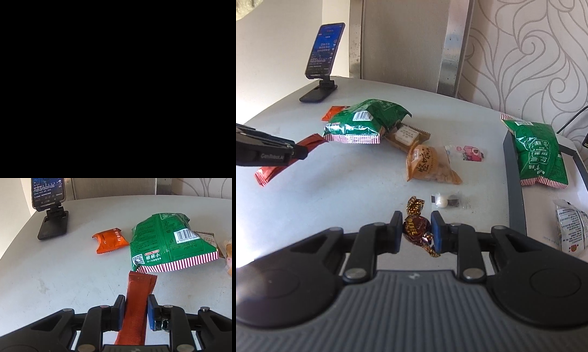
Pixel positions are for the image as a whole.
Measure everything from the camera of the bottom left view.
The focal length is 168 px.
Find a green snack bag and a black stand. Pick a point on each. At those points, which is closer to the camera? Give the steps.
Green snack bag: at (168, 240), depth ≈ 20.7 cm
Black stand: at (53, 224), depth ≈ 34.0 cm
Compare the depths: 20.7 < 34.0
Closer to the camera: green snack bag
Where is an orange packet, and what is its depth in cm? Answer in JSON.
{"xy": [110, 240], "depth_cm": 27.0}
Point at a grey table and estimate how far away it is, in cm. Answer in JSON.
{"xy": [47, 276], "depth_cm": 23.8}
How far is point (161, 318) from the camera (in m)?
0.109
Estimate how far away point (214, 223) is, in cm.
35.2
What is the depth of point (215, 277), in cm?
23.4
